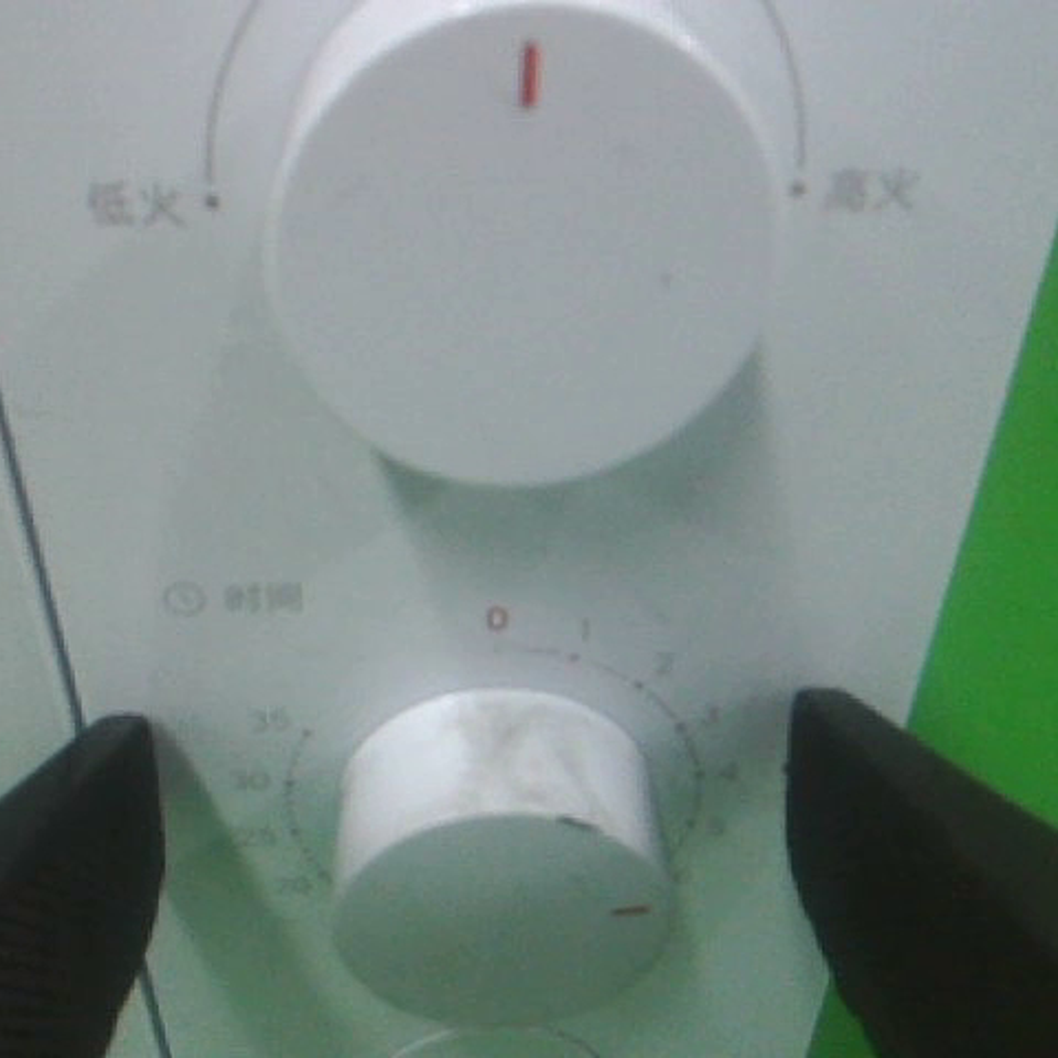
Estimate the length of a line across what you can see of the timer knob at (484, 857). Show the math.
Actual span: about 3.4 cm
Edges: (336, 857), (664, 857)
Span in the image = 664 - 336 = 328 px
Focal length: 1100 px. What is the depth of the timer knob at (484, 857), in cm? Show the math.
Depth = focal length * actual span / span in the image = 1100 * 3.4 / 328 = 11.4 cm
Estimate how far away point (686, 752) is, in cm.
12.7
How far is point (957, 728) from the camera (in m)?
0.28
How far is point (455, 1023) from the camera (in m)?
0.13
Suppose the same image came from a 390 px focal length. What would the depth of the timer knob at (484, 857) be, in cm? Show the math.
Depth = focal length * actual span / span in the image = 390 * 3.4 / 328 = 4.0 cm
